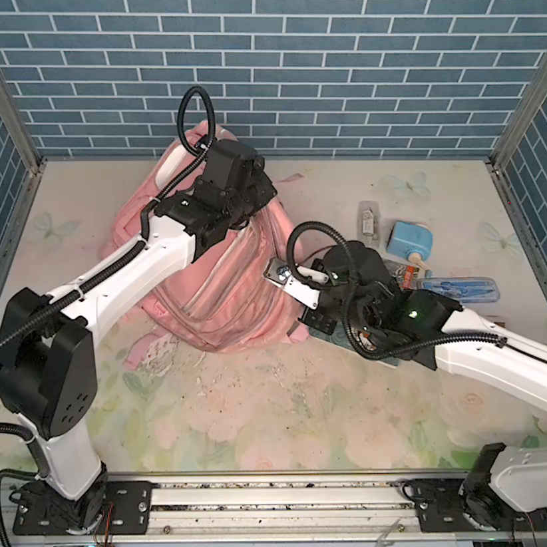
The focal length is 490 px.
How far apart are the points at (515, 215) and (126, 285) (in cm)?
104.1
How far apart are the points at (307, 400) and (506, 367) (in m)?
0.437
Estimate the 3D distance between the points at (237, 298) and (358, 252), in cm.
31.7
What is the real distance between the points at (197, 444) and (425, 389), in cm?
41.1
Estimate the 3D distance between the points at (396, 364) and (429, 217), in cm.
38.1
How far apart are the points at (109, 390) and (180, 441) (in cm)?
15.7
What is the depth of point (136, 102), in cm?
113.3
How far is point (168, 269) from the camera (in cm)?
57.9
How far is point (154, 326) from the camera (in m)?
0.945
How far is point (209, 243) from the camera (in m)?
0.628
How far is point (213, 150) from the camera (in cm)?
64.7
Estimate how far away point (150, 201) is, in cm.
65.5
